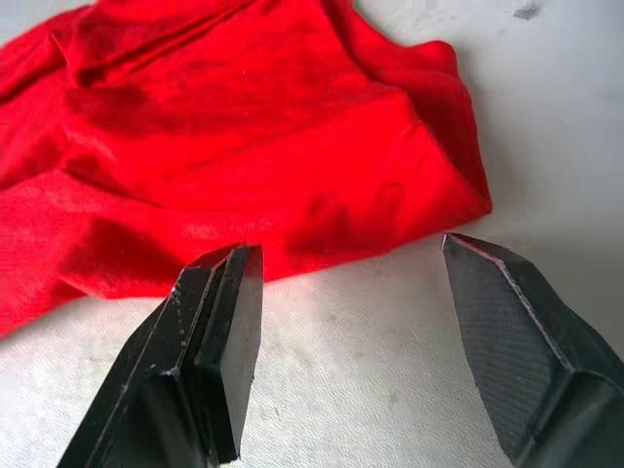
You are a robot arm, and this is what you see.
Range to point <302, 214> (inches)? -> about 4.7 inches
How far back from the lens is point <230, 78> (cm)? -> about 17.5 centimeters
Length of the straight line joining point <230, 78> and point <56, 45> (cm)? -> about 12.1 centimeters
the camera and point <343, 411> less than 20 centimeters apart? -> yes
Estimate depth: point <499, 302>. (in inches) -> about 2.8 inches
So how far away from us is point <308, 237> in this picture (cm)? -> about 11.8 centimeters
